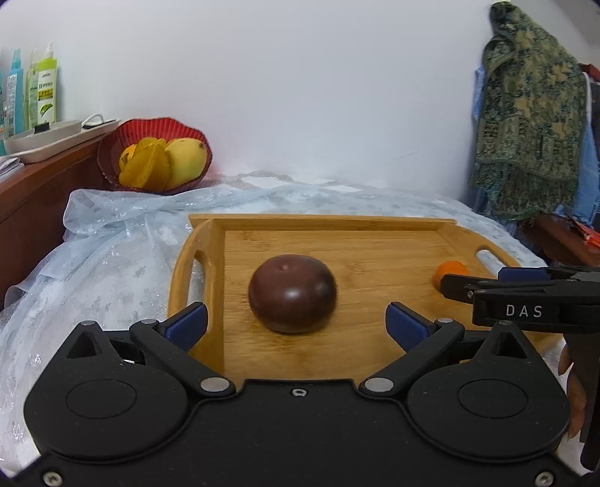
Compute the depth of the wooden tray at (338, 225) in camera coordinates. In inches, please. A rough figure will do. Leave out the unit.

14

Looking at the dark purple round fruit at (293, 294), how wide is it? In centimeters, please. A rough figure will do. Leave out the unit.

6

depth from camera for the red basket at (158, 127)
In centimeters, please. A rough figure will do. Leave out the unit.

49

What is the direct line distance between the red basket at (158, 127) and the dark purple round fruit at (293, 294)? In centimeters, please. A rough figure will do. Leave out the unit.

50

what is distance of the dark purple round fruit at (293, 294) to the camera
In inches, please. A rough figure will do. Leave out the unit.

7

